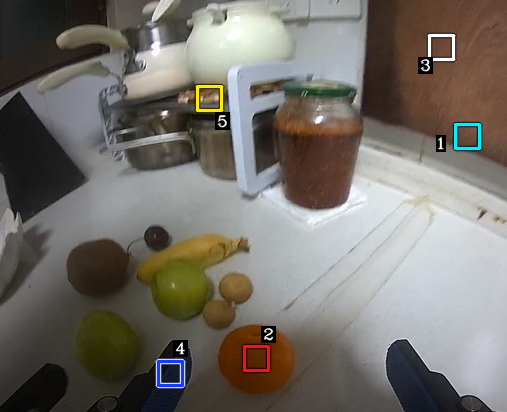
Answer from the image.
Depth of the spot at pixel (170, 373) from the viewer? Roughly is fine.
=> 86 mm.
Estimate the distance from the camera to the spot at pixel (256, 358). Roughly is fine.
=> 151 mm.
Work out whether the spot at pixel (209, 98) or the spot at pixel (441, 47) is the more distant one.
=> The spot at pixel (209, 98).
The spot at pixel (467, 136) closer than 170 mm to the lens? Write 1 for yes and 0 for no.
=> 0
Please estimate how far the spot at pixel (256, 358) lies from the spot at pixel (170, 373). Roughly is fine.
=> 78 mm.
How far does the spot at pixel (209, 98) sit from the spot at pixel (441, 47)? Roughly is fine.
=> 288 mm.
